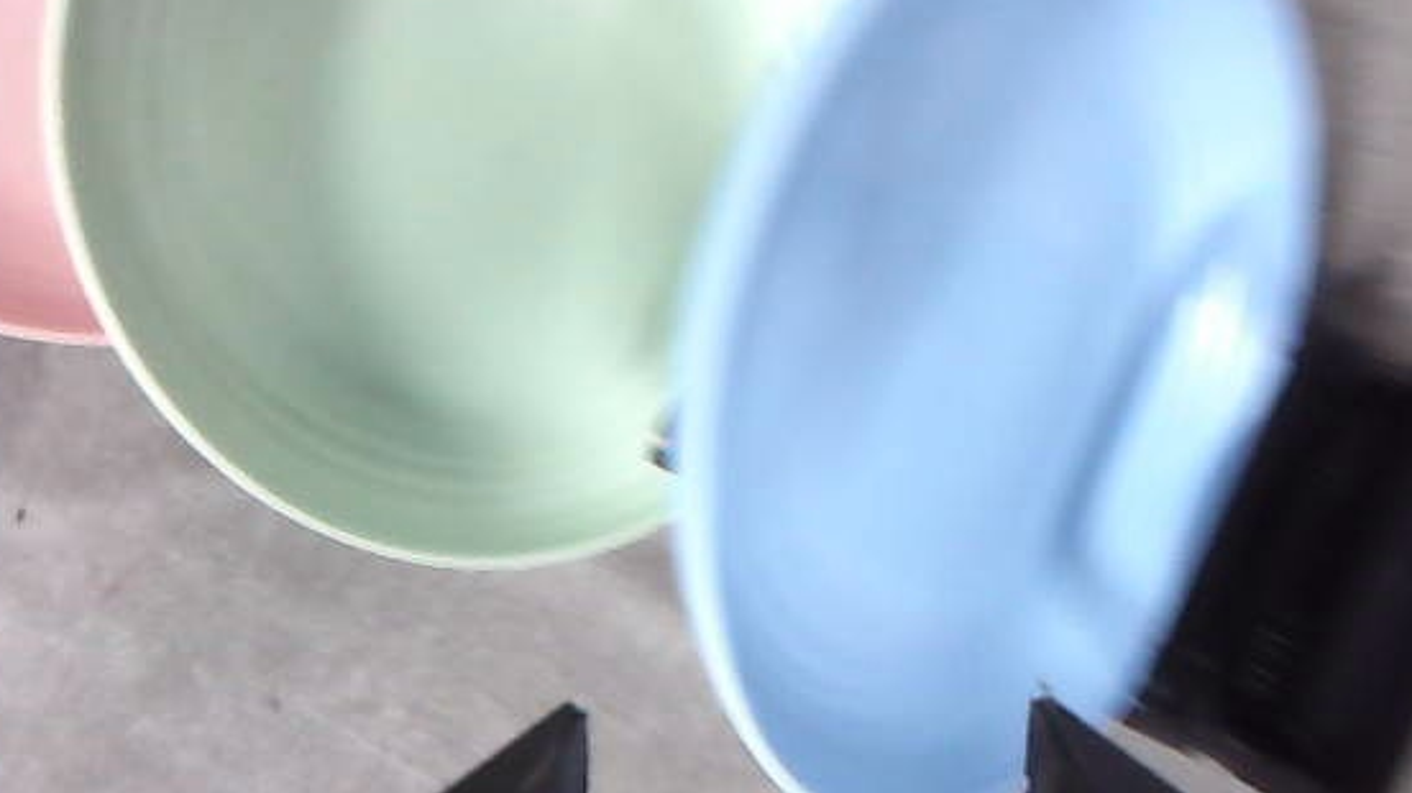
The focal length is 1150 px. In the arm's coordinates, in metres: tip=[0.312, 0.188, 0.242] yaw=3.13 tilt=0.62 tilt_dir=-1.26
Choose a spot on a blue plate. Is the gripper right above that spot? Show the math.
Blue plate: at (1004, 282)
Going straight down, the gripper lands at: (931, 732)
Error right in the picture: about 0.018 m
Error up in the picture: about 0.096 m
Picture right, in the arm's axes = (cos(yaw), sin(yaw)) = (cos(3.13), sin(3.13)) = (-1.000, 0.012)
Picture up, in the arm's axes = (-sin(yaw), cos(yaw)) = (-0.012, -1.000)
Move = error right * picture right + error up * picture up = 0.018 * (-1.000, 0.012) + 0.096 * (-0.012, -1.000) = (-0.019, -0.096) m
New position = tip + move = (0.312, 0.188) + (-0.019, -0.096) = (0.293, 0.092) m
Distance to move = sqrt((-0.019)^2 + (-0.096)^2) = 0.098 m
Lined up (within 0.02 m)? 0.098 >= 0.02, so no
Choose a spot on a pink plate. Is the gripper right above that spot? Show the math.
Pink plate: at (21, 287)
Going straight down, the gripper lands at: (931, 732)
Error right in the picture: about -0.226 m
Error up in the picture: about 0.106 m
Picture right, in the arm's axes = (cos(yaw), sin(yaw)) = (cos(3.13), sin(3.13)) = (-1.000, 0.012)
Picture up, in the arm's axes = (-sin(yaw), cos(yaw)) = (-0.012, -1.000)
Move = error right * picture right + error up * picture up = -0.226 * (-1.000, 0.012) + 0.106 * (-0.012, -1.000) = (0.225, -0.109) m
New position = tip + move = (0.312, 0.188) + (0.225, -0.109) = (0.537, 0.079) m
Distance to move = sqrt(0.225^2 + (-0.109)^2) = 0.250 m
Lined up (within 0.02 m)? 0.250 >= 0.02, so no
